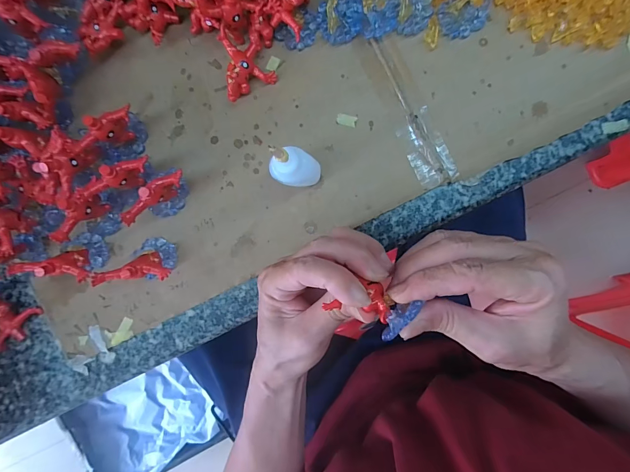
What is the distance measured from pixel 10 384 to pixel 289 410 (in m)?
0.253

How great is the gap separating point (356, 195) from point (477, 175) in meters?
0.094

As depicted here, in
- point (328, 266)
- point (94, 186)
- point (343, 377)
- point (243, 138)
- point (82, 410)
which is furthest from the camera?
point (82, 410)

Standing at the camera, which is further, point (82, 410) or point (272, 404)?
point (82, 410)

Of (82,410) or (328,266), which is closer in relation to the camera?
(328,266)

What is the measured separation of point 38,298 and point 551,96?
17.44 inches

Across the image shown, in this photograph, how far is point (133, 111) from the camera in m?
0.276

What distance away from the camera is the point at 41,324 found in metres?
0.295

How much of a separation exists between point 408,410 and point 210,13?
1.079ft

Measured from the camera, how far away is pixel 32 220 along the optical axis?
0.266 metres

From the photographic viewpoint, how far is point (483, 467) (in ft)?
0.616

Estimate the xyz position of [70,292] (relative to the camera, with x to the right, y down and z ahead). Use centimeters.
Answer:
(-20.5, 4.7, 28.6)

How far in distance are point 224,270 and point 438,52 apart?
0.775ft

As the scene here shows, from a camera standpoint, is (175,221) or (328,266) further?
(175,221)

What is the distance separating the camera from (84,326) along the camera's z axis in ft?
0.940

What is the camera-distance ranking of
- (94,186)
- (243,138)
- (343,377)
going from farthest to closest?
1. (343,377)
2. (243,138)
3. (94,186)

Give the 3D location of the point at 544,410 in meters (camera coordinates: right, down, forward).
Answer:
(0.153, 0.116, 0.226)

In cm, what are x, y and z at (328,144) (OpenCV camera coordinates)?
(1.0, -7.1, 26.6)

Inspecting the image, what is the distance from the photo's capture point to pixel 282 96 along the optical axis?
0.878ft

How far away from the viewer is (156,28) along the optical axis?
26.7 centimetres

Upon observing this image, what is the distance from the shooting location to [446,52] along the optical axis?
0.256 metres

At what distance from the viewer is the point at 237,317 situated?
283 mm

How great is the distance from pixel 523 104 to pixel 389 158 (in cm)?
10.5
